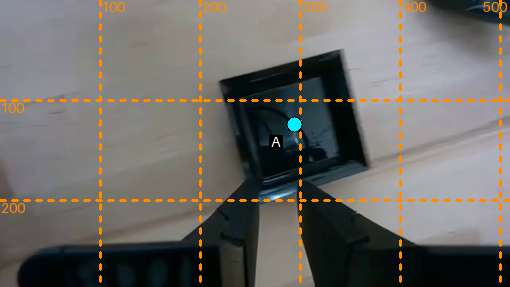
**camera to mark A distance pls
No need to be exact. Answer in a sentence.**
The distance from the camera to mark A is 5 in.

